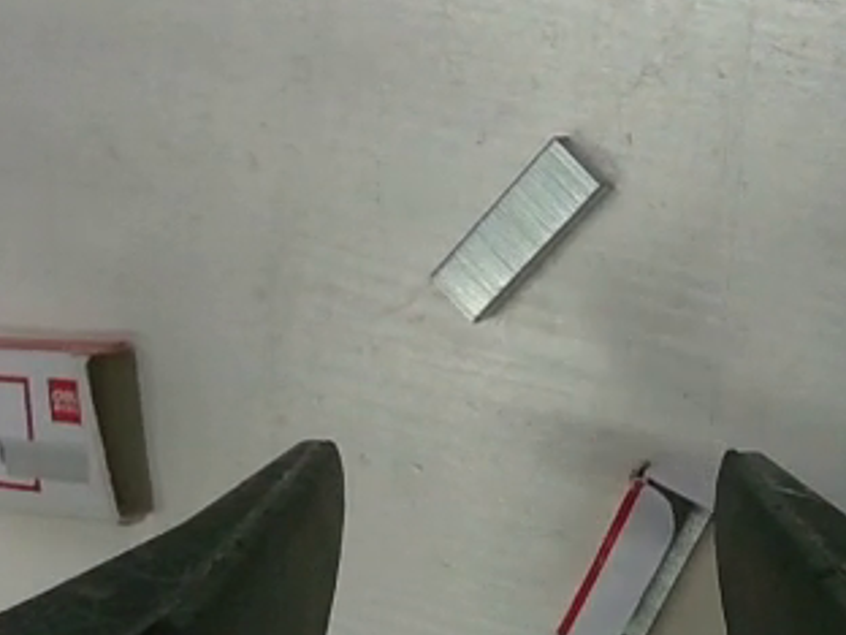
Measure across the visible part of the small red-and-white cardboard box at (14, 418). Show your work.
True size ≈ 4.0 cm
Opposite edges: (11, 507), (18, 331)
Size in pixels = √((18 − 11)² + (507 − 331)²) = 176 px
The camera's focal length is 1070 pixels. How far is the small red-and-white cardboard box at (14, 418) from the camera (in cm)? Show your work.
Depth = focal length × true size ÷ size in pixels = 1070 × 4.0 ÷ 176 = 24.3 cm
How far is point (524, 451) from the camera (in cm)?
20.7
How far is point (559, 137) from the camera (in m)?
0.190
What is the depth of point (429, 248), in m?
0.205
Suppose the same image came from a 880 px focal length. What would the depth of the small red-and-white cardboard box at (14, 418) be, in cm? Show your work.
Depth = focal length × true size ÷ size in pixels = 880 × 4.0 ÷ 176 = 20.0 cm
